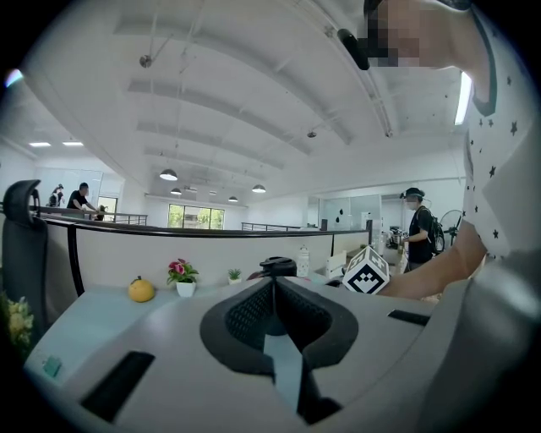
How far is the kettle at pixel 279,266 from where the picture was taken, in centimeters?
About 31.9cm from the camera.

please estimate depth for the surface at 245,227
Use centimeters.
That's 585.4cm.

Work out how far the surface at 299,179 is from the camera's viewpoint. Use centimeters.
That's 485.0cm.

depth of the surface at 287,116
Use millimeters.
Estimated at 2758mm.

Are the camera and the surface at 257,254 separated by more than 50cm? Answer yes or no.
yes

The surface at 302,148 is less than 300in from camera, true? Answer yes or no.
yes

